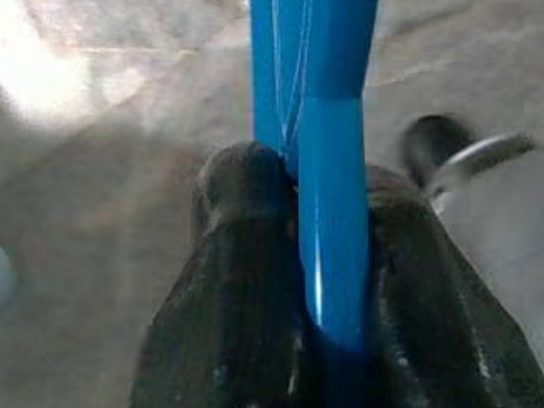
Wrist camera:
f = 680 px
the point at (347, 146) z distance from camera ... 6.9 cm
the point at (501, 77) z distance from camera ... 59.6 cm
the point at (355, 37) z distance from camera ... 6.6 cm
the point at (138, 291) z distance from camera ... 65.9 cm
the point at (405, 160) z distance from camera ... 61.6 cm
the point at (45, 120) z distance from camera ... 64.4 cm
